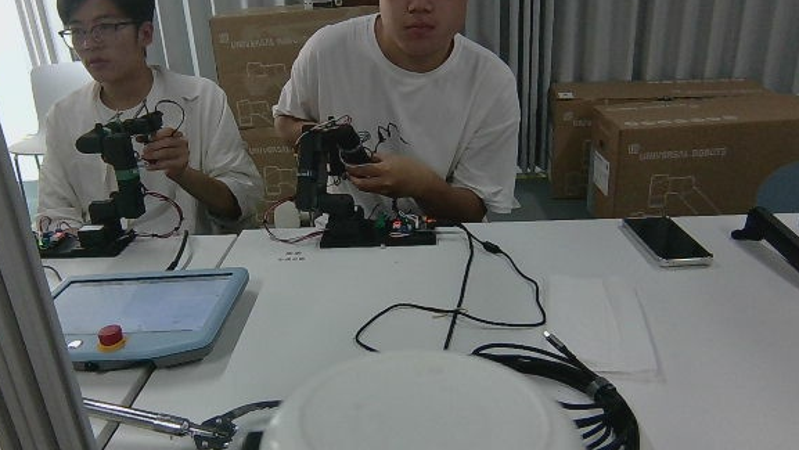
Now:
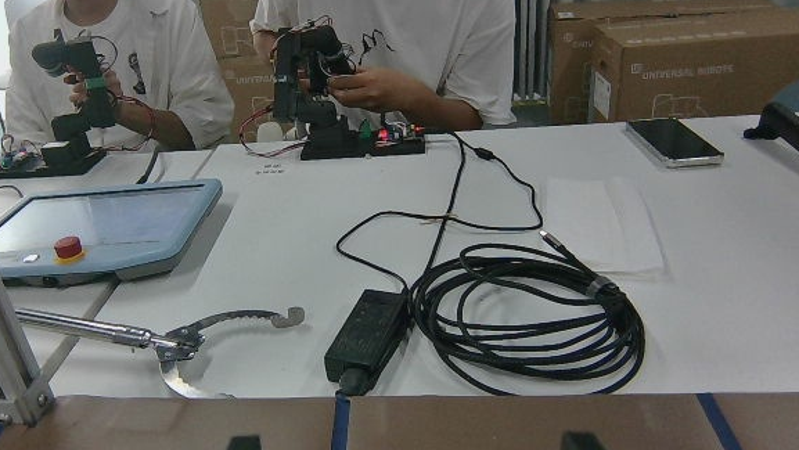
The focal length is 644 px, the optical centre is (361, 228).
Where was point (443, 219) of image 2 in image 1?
[454, 313]
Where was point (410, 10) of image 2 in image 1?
[422, 106]
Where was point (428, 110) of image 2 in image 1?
[438, 197]
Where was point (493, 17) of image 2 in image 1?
[500, 115]
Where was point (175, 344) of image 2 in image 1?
[211, 433]
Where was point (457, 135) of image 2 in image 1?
[466, 227]
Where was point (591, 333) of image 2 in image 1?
[591, 433]
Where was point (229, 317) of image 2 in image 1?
[259, 407]
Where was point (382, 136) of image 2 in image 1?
[396, 227]
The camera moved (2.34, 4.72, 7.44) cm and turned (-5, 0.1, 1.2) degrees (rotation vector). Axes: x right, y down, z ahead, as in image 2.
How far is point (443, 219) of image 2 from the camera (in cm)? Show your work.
Match in image 1: (454, 313)
Lens distortion: small
Corrected for the turn = (454, 313) rotated by (5, -0.1, -1.2) degrees = (453, 254)
Shift in y = 254 − 219 = 35 px
Pixels from centre = 254 − 228 = 26 px
Depth = (focal length × move down − pixels from centre × move ahead) ÷ shift = (644 × 4.72 − 26 × 7.44) ÷ 35 = (3039.68 − 193.44) ÷ 35 = 2846.24 ÷ 35 = 81.3 cm
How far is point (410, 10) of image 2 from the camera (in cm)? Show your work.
Match in image 1: (422, 106)
Lens distortion: small
Corrected for the turn = (422, 106) rotated by (5, -0.1, -1.2) degrees = (419, 45)
Shift in y = 45 − 10 = 35 px
Pixels from centre = 45 − 228 = -183 px
Depth = (focal length × move down − pixels from centre × move ahead) ÷ shift = (644 × 4.72 − (-183) × 7.44) ÷ 35 = (3039.68 − (-1361.52)) ÷ 35 = 4401.2 ÷ 35 = 125.7 cm
